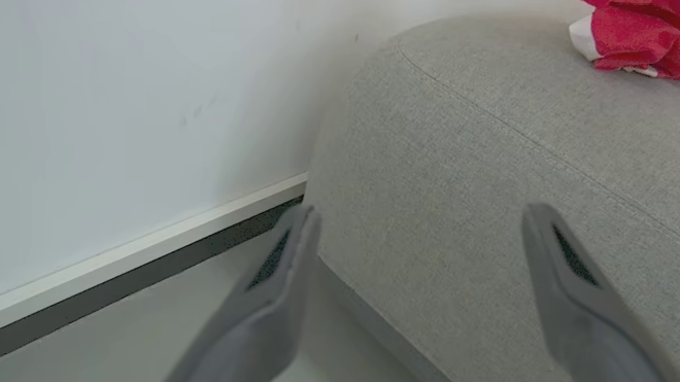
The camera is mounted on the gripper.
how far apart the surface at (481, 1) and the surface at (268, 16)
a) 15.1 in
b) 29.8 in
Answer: a)
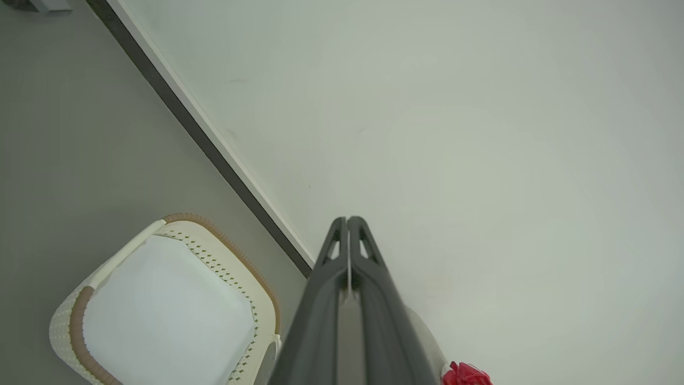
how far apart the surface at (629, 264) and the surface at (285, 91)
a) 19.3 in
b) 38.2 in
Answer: b)
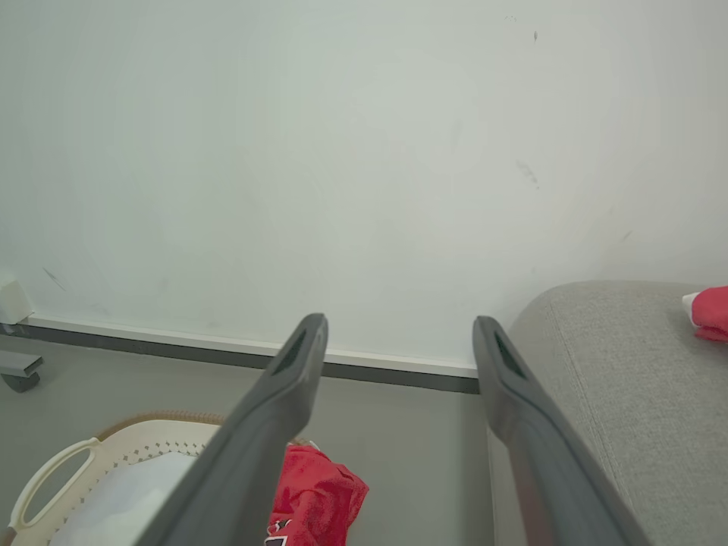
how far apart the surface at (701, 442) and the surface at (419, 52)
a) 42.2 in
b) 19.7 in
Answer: b)
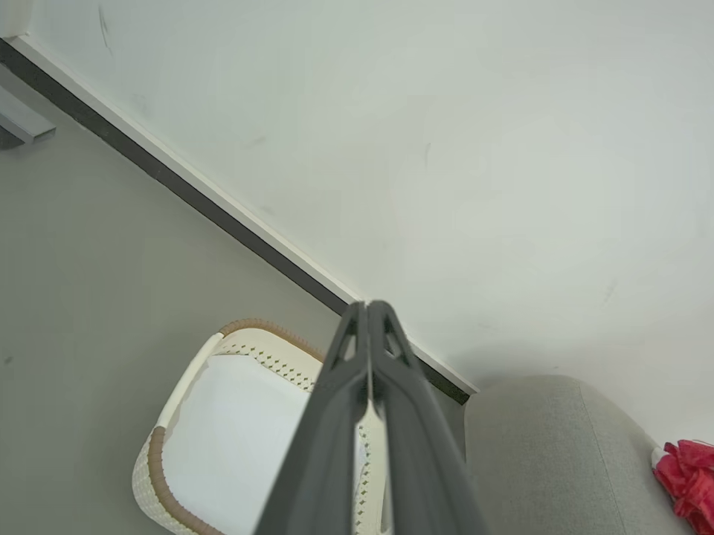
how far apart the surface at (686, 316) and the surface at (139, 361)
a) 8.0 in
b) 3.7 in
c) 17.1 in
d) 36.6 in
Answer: d)
